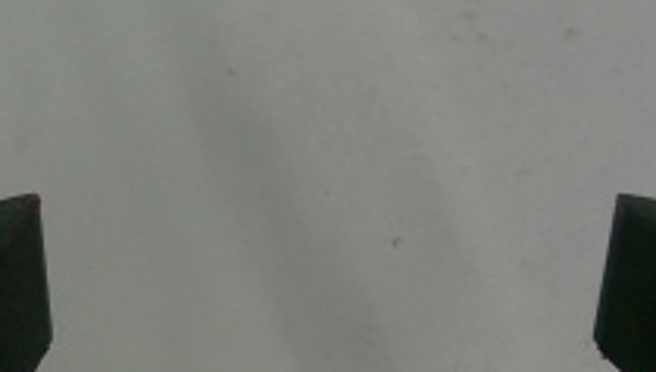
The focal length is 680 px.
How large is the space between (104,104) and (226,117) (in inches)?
1.24

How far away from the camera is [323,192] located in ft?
0.564

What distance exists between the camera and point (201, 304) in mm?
175

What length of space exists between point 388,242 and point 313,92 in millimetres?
42

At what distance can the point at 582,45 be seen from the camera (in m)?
0.169

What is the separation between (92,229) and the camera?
172 millimetres

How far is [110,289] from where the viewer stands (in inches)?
6.85

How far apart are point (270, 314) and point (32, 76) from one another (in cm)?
8.7

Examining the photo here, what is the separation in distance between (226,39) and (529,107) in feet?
0.249

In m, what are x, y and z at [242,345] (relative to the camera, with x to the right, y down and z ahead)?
(-0.023, 0.042, 0.176)

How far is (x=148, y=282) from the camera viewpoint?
0.174m

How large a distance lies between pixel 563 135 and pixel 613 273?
7.7 centimetres

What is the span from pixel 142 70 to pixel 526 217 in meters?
0.102

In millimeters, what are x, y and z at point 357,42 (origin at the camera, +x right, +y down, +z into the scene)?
(7, -35, 168)

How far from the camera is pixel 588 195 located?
0.173 metres

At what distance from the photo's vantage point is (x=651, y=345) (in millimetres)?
92

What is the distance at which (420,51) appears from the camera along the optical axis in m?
0.168

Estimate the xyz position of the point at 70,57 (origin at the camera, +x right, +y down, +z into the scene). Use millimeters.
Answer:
(-66, -33, 168)
